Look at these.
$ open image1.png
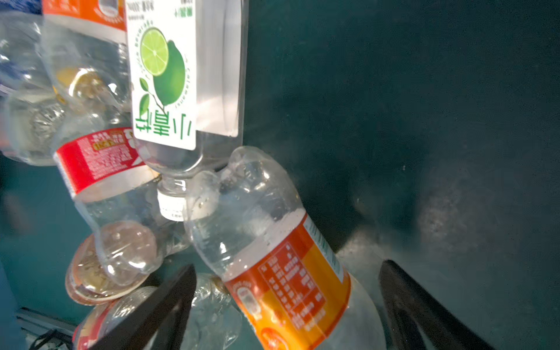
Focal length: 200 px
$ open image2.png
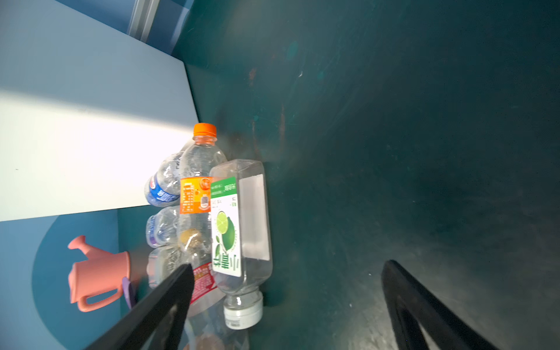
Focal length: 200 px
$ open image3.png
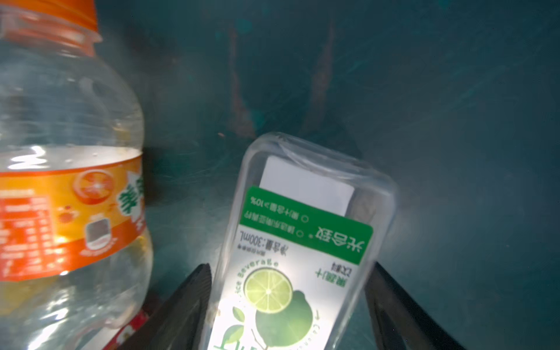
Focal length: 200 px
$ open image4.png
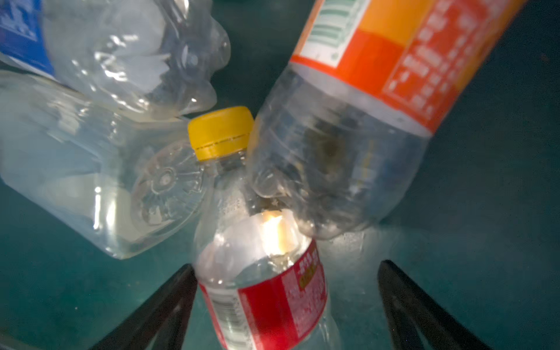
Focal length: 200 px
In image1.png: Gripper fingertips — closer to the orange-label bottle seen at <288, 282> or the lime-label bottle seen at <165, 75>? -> The nearer one: the orange-label bottle.
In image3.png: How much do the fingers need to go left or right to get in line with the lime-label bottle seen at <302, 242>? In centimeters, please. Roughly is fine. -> Best guess: 1 centimeter to the right.
